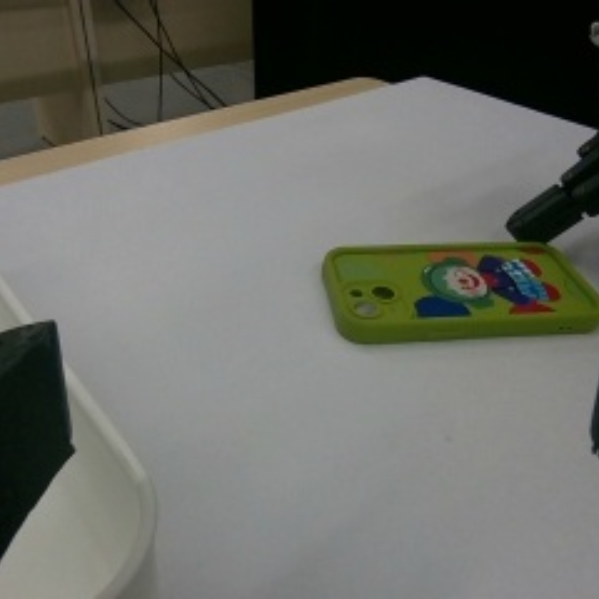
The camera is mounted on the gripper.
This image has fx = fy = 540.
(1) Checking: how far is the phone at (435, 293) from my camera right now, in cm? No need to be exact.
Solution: 31 cm
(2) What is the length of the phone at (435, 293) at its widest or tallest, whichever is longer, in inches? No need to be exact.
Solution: 6 in
